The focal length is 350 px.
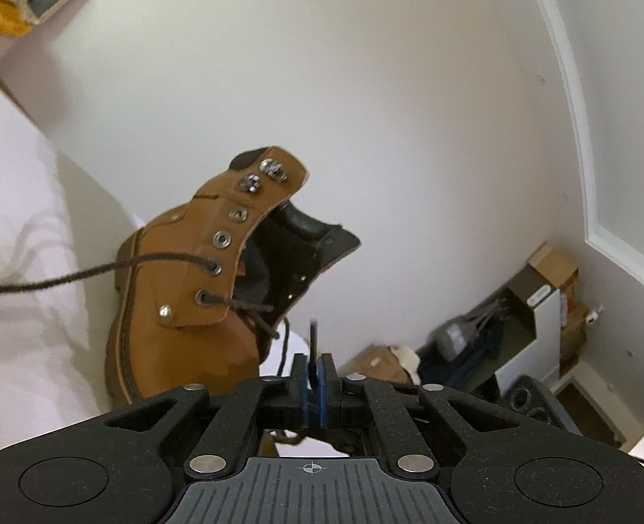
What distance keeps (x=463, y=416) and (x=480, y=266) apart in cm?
242.2

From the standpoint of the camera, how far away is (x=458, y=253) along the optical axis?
213.4 cm

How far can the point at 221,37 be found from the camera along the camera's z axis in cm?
123.2

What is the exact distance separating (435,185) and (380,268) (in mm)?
565

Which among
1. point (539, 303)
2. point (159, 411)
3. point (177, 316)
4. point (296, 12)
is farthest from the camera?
point (539, 303)

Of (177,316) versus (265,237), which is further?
(265,237)

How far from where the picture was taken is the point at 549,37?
1.371 metres

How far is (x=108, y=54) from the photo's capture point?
1.101 meters

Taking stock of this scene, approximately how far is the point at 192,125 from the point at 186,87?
17.6 cm

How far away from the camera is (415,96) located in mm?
1592

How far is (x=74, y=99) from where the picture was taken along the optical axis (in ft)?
3.746

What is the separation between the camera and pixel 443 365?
2388 mm

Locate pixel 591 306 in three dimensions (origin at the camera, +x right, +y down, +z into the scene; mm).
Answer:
(2290, 351, 2340)

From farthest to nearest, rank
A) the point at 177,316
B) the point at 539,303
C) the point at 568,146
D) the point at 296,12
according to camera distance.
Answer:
the point at 539,303 > the point at 568,146 > the point at 296,12 > the point at 177,316

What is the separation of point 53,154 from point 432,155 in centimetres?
178.4

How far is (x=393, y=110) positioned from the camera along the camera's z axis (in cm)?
159.8

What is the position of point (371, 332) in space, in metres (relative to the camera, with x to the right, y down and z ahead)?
(0.319, 0.452, 2.233)

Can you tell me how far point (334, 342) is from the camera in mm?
2181

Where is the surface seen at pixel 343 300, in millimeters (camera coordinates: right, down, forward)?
(123, 223, 2043)

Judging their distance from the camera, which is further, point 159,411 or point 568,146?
point 568,146

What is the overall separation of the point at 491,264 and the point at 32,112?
9.313 ft

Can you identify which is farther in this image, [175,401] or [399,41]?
[399,41]

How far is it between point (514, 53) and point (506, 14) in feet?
0.808
